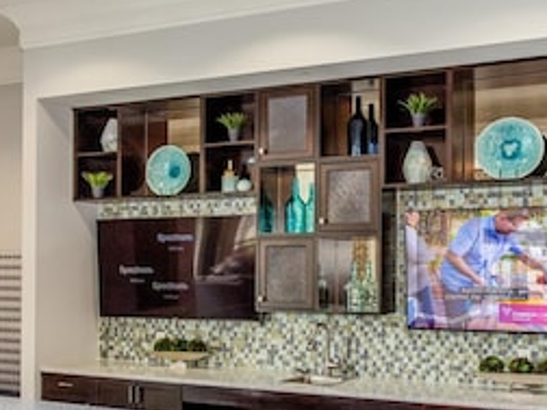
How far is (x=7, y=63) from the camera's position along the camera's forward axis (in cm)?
619

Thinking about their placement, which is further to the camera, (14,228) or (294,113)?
(14,228)

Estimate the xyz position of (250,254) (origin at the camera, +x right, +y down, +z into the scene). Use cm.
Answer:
(-14, 34, 485)

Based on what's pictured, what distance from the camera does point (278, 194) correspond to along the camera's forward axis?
15.4 ft

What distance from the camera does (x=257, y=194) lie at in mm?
4647

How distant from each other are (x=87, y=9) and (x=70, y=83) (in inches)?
19.4

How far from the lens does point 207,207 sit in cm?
516

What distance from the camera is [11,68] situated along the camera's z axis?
6179mm

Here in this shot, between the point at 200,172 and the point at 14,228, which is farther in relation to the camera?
the point at 14,228

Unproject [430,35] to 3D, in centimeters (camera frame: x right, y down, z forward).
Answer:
(84, -89, 390)

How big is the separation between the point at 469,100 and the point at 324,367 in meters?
1.87

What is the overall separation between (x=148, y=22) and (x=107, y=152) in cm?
102

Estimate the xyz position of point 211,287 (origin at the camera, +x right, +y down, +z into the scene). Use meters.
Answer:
(-0.40, 0.57, 4.97)

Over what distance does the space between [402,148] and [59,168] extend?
8.22 ft

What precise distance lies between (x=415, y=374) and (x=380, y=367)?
0.76ft

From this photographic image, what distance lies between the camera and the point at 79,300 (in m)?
5.44

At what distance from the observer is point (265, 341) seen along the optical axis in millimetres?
4865

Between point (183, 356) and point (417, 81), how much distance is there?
7.85 feet

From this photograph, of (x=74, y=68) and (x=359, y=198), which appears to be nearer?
(x=359, y=198)

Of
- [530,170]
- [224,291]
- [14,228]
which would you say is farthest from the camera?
[14,228]

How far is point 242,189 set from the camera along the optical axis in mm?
4839

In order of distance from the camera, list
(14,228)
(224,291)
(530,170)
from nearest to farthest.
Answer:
(530,170) → (224,291) → (14,228)

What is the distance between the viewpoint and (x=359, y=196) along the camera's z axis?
4264mm
